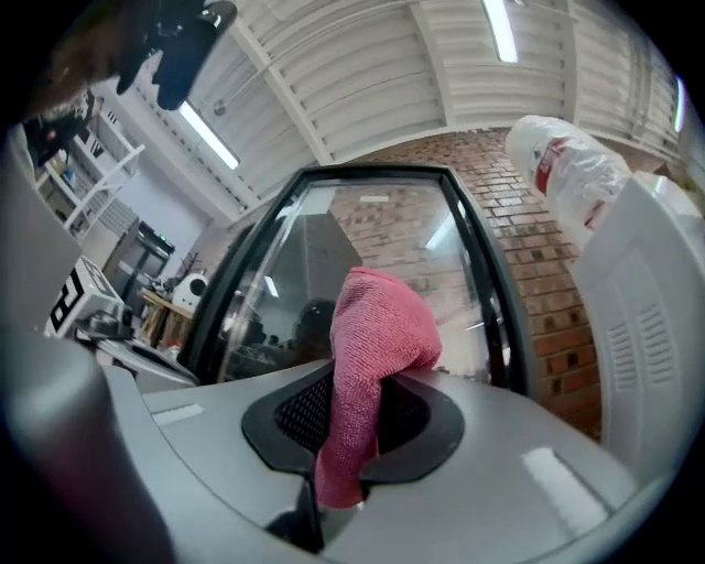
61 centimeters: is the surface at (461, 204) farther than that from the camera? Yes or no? No
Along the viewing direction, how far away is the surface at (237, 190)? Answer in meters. About 2.308 meters
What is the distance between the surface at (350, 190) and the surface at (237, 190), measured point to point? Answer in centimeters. About 311.9 centimeters
